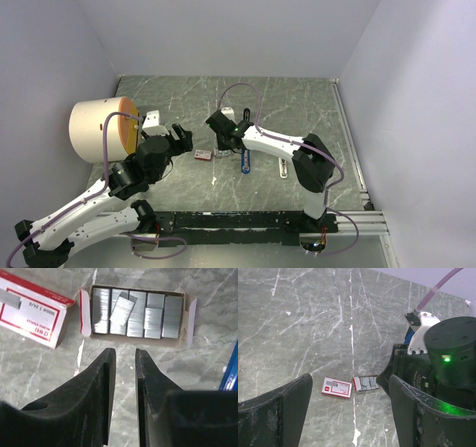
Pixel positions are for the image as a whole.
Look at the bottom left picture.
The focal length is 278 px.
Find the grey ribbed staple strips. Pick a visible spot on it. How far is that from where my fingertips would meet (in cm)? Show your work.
Where the fingertips would meet: pixel (125, 357), depth ~ 14.9 cm
Grey ribbed staple strips: pixel (135, 312), depth ~ 20.6 cm
Ahead = object depth - fingertip depth = 20.6 - 14.9 = 5.7 cm
Right of the fingertips ~ 0.6 cm
Down from the fingertips ~ -2.5 cm
Distance = sqrt(ahead**2 + right**2 + down**2) = sqrt(5.7**2 + 0.6**2 + (-2.5)**2) = 6.3 cm
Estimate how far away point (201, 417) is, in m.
0.033
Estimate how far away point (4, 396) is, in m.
0.248
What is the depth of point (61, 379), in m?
0.237
